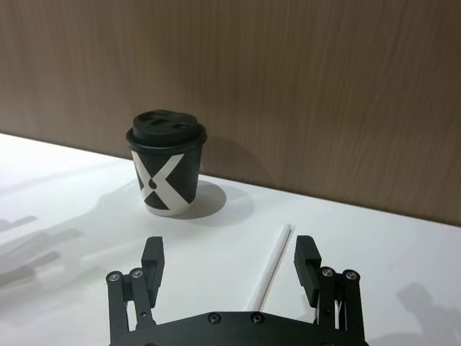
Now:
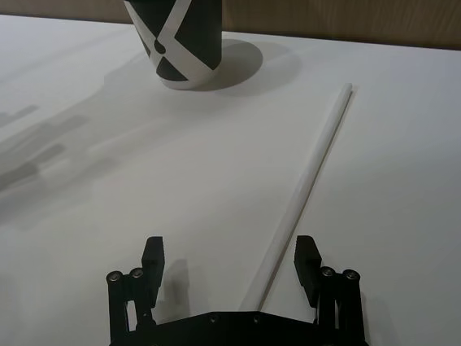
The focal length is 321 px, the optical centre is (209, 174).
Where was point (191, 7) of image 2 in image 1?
[180, 162]
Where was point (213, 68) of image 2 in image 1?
[189, 202]
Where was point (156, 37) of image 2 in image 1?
[151, 178]
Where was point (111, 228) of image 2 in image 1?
[100, 327]
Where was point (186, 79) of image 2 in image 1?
[168, 208]
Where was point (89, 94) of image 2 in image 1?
[83, 211]
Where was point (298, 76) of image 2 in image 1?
[253, 214]
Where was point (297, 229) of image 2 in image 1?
hidden
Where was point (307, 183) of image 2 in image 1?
[259, 297]
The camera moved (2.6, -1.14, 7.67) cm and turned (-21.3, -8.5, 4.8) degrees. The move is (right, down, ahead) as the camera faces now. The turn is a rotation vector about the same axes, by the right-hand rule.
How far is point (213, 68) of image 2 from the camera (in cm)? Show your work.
Match in image 1: (189, 202)
Lens distortion: small
With the camera's turn undone = (189, 202) rotated by (21.3, 8.5, -4.8) degrees = (235, 79)
Parallax in x = 235 - 213 = 22 px
Pixels from centre = 235 - 209 = 26 px
Depth = (focal length * move right - pixels from centre * move ahead) / parallax = (321 * 2.6 - 26 * 7.67) / 22 = (834.6 - 199.42) / 22 = 635.18 / 22 = 28.9 cm
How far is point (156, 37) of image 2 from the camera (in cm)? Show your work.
Match in image 1: (151, 178)
Lens distortion: small
With the camera's turn undone = (151, 178) rotated by (21.3, 8.5, -4.8) degrees = (193, 58)
Parallax in x = 193 - 156 = 37 px
Pixels from centre = 193 - 209 = -16 px
Depth = (focal length * move right - pixels from centre * move ahead) / parallax = (321 * 2.6 - (-16) * 7.67) / 37 = (834.6 - (-122.72)) / 37 = 957.32 / 37 = 25.9 cm
